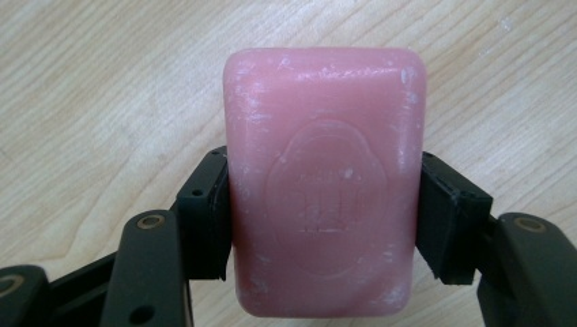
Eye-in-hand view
What's the depth of the point at <212, 131> in this frame?
[A] 12 in
[B] 5 in
[C] 8 in
[D] 3 in
B
The point at <295, 241> and the point at <212, 131>: distance?
[A] 3 in
[B] 5 in
A
How far is the point at <316, 252> from the point at <101, 71>?
[A] 14 in
[B] 5 in
[C] 8 in
B
Compute the depth of the point at <482, 266> in camera coordinates.
[A] 3 in
[B] 2 in
[C] 7 in
[D] 4 in
A
Pick the farther one: the point at <295, 241> or the point at <486, 23>.
[A] the point at <486, 23>
[B] the point at <295, 241>
A
